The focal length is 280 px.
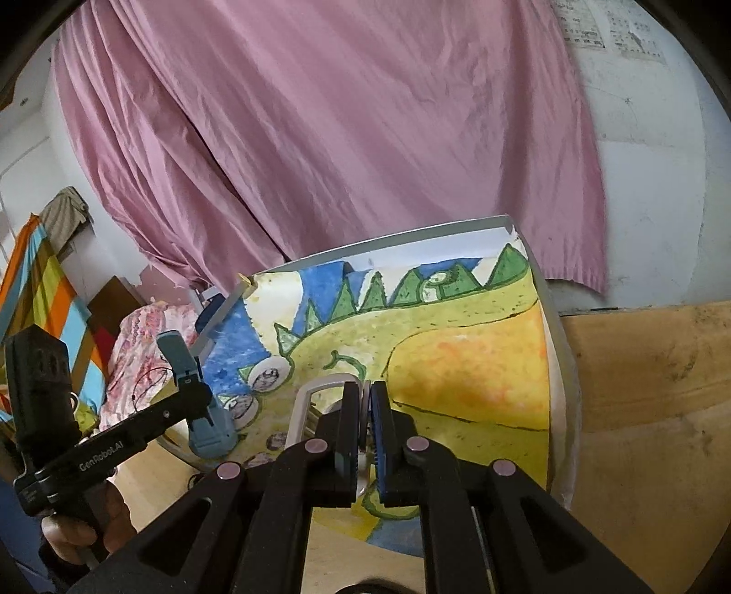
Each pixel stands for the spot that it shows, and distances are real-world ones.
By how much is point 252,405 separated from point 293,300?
0.470ft

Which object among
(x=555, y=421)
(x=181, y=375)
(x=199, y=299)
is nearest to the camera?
(x=555, y=421)

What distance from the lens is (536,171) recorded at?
0.488m

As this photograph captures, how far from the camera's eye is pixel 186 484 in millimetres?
189

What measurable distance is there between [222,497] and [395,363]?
6.22 inches

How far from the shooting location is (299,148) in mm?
646

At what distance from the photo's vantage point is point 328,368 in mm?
224

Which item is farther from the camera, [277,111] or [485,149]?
[277,111]

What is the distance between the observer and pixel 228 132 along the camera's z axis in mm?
562

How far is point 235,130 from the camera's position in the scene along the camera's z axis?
0.565 meters

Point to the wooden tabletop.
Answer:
(663, 388)

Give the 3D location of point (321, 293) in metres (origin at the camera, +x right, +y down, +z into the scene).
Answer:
(-0.044, -0.028, 0.311)

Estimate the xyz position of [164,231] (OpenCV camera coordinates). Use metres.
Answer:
(-0.806, -0.357, 0.907)

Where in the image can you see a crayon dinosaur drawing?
[457, 365]

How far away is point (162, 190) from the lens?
62.1cm

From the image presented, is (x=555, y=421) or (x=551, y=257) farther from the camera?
(x=551, y=257)

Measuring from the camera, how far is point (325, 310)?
0.287 meters

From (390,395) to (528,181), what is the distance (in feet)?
2.052

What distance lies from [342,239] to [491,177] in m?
0.466
